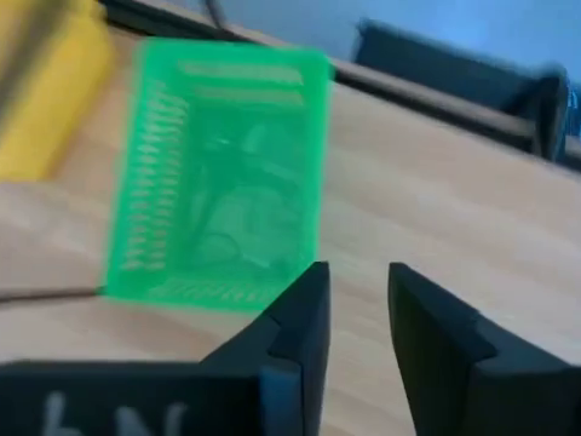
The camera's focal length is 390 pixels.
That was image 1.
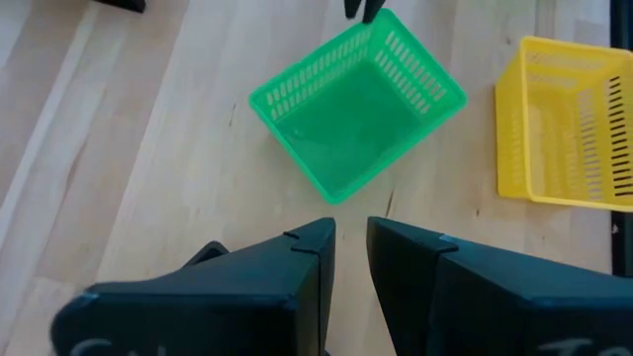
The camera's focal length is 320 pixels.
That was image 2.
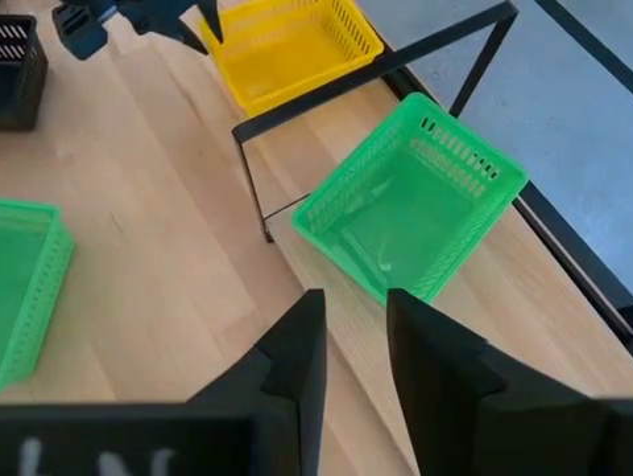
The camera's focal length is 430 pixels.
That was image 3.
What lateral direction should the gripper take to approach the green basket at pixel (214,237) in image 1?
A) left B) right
A)
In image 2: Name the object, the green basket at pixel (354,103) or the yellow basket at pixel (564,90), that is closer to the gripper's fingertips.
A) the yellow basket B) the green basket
B)
